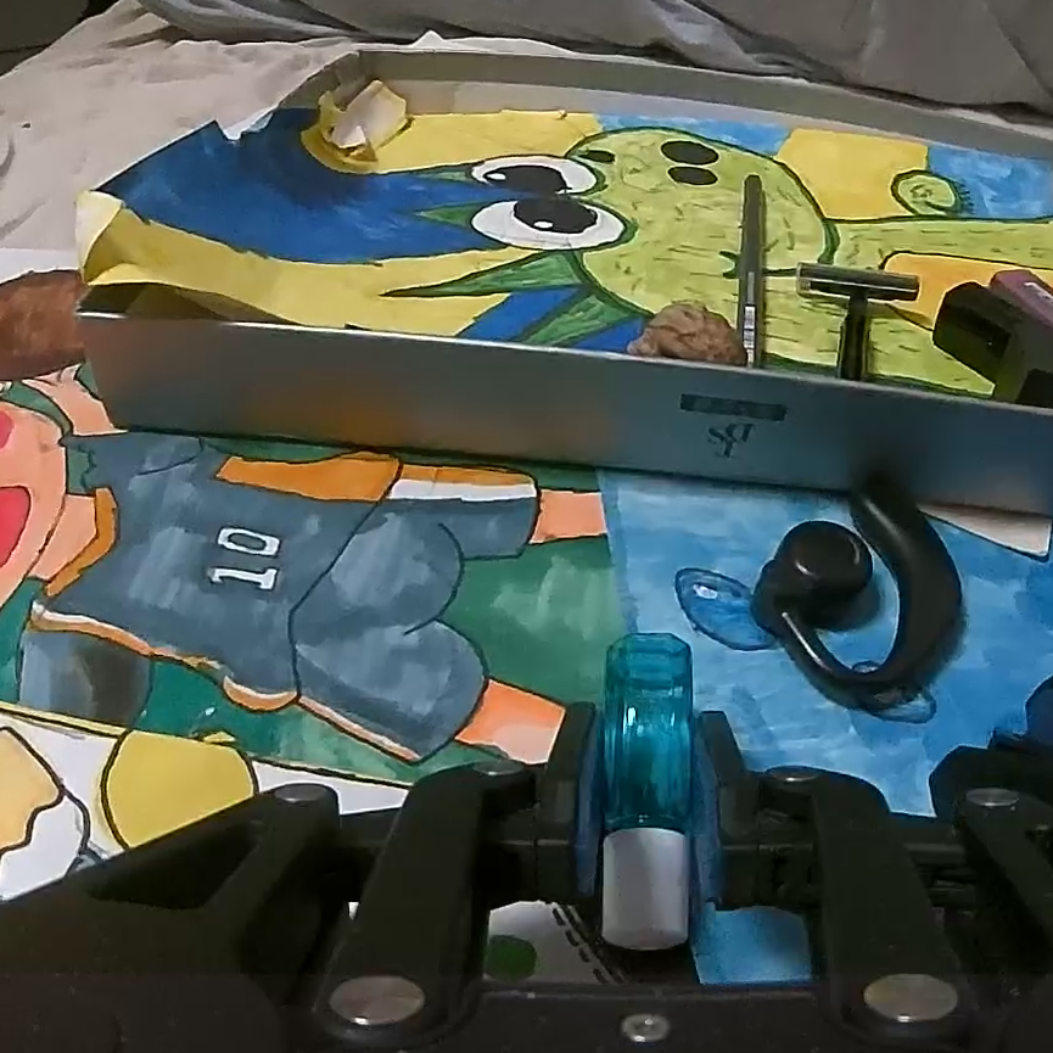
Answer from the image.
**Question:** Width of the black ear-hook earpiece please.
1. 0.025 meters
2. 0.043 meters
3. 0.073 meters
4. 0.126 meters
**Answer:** 2. 0.043 meters

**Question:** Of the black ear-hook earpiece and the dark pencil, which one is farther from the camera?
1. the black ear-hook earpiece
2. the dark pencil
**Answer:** 2. the dark pencil

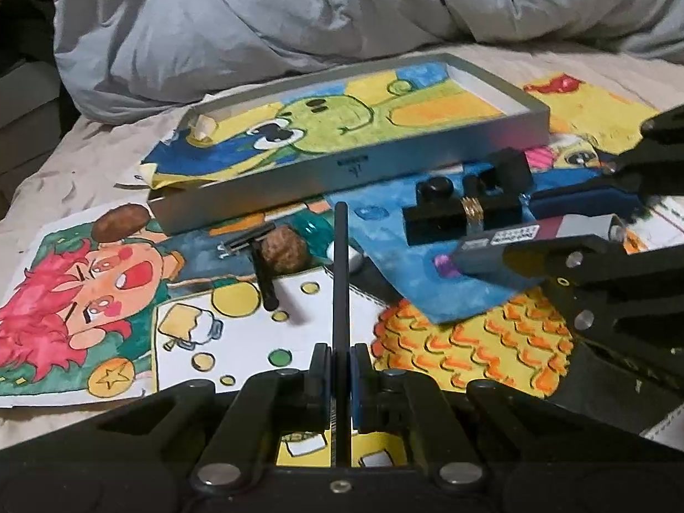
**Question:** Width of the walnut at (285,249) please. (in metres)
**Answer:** 0.028 meters.

